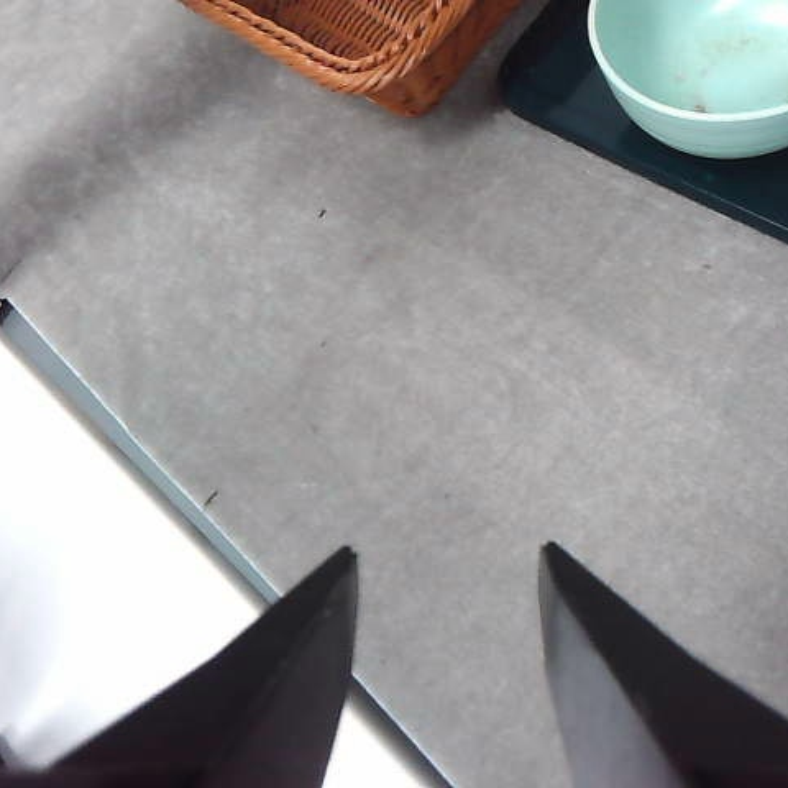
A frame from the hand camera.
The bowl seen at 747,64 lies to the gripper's right.
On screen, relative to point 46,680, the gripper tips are higher.
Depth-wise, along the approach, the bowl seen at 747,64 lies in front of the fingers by 0.265 m.
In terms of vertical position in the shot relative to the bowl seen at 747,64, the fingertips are further down.
